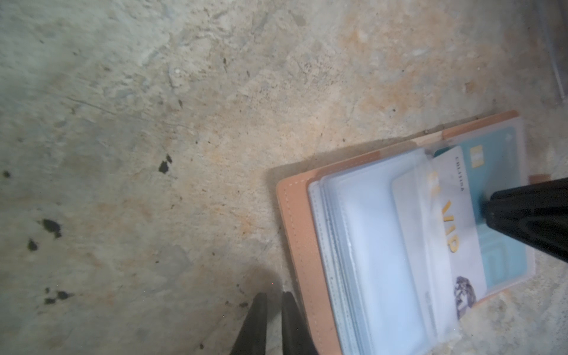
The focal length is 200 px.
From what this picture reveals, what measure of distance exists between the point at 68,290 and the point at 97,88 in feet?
0.237

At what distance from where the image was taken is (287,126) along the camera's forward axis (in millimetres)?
92

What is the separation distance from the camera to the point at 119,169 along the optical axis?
7.7cm

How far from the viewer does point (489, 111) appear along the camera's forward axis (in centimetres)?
12.0

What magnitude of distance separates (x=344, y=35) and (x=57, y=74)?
0.119m

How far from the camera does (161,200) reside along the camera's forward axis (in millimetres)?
81

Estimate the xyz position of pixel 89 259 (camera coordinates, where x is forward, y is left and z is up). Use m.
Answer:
(0.076, 0.072, -0.026)

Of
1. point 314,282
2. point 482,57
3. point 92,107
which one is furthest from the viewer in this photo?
point 482,57

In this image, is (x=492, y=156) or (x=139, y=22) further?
(x=492, y=156)

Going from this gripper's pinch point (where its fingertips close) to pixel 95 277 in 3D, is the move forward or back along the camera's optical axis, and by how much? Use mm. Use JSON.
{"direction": "back", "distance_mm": 19}

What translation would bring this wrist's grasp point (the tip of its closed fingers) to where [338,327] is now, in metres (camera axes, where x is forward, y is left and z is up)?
(0.003, -0.031, -0.014)

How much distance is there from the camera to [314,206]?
0.304ft

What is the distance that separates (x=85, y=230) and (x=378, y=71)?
146 millimetres

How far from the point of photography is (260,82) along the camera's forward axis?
3.47 inches

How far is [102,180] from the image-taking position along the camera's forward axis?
0.249 ft

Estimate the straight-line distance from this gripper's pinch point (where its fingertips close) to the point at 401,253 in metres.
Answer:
0.067

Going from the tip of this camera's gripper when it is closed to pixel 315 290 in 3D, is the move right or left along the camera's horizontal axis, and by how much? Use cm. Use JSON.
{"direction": "right", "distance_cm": 1.9}

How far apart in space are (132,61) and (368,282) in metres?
0.136

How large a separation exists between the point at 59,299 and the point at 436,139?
18.3 centimetres

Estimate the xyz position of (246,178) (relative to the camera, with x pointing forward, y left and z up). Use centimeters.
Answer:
(8.8, 1.3, 0.4)

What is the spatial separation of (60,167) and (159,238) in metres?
0.042

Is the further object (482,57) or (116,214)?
(482,57)

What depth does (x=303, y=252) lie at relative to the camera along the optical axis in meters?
0.093

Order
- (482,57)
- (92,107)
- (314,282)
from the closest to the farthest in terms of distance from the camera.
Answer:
(92,107)
(314,282)
(482,57)

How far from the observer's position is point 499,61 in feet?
0.392

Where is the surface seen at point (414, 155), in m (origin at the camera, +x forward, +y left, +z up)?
(0.097, -0.068, 0.014)
